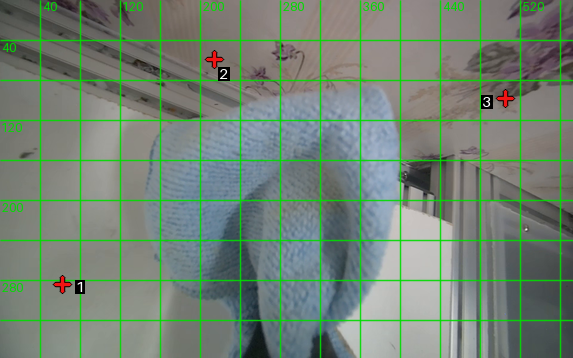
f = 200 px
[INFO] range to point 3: 0.162 meters
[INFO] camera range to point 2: 0.190 meters
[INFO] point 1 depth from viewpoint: 0.111 meters
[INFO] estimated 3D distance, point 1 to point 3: 0.326 meters
